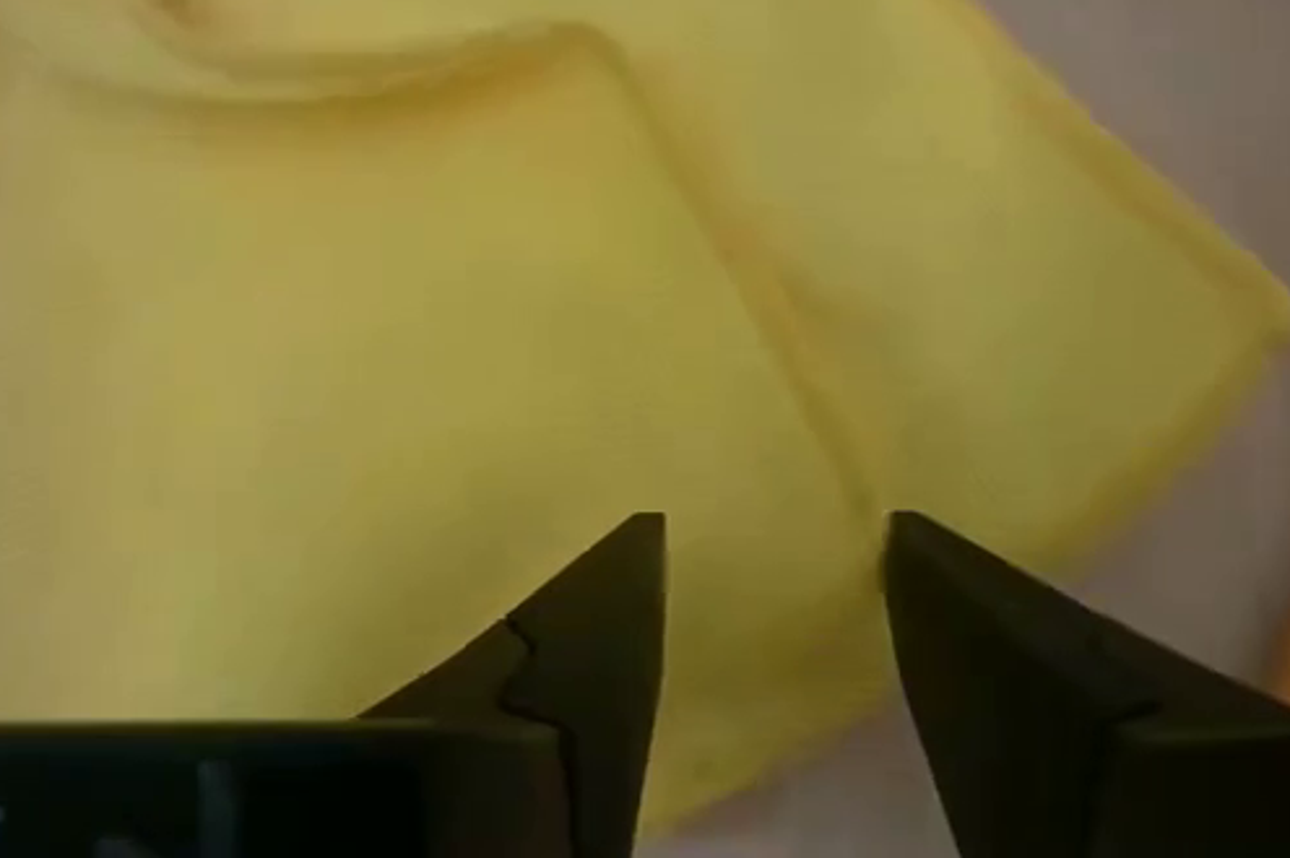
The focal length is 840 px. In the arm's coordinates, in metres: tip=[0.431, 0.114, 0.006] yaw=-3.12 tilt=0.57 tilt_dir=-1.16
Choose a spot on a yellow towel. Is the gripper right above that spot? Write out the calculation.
Yellow towel: pixel (440, 240)
Spot straight below the gripper: (802, 542)
Gap right in the image ≈ -0.059 m
Gap up in the image ≈ 0.048 m
Image right, in the arm's axes = (cos(yaw), sin(yaw)) = (cos(-3.12), sin(-3.12)) = (-1.000, -0.022)
Image up, in the arm's axes = (-sin(yaw), cos(yaw)) = (0.022, -1.000)
Move = gap right * image right + gap up * image up = -0.059 * (-1.000, -0.022) + 0.048 * (0.022, -1.000) = (0.060, -0.047) m
New position = tip + move = (0.431, 0.114) + (0.060, -0.047) = (0.491, 0.067) m
Distance to move = sqrt(0.060^2 + (-0.047)^2) = 0.076 m
Lined up (within 0.02 m)? 0.076 >= 0.02, so no
